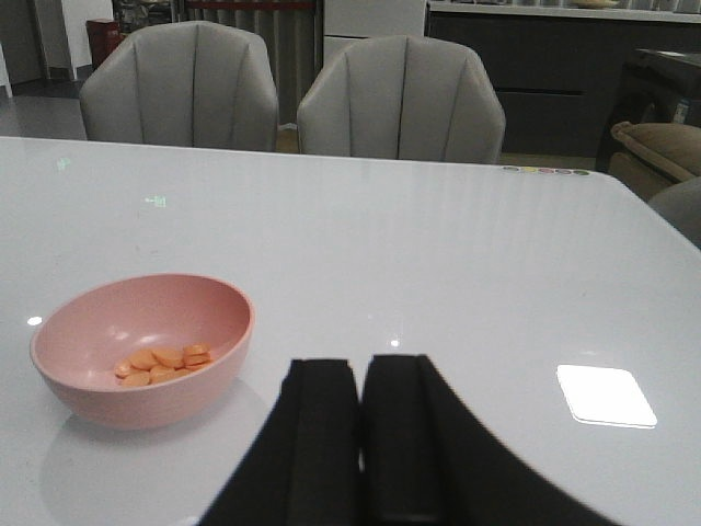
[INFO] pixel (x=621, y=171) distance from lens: 1.54 m
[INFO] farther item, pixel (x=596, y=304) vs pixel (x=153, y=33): pixel (x=153, y=33)
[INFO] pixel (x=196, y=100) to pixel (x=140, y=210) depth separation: 0.72 m
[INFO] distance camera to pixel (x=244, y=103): 1.31 m
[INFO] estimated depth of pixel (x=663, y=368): 0.43 m
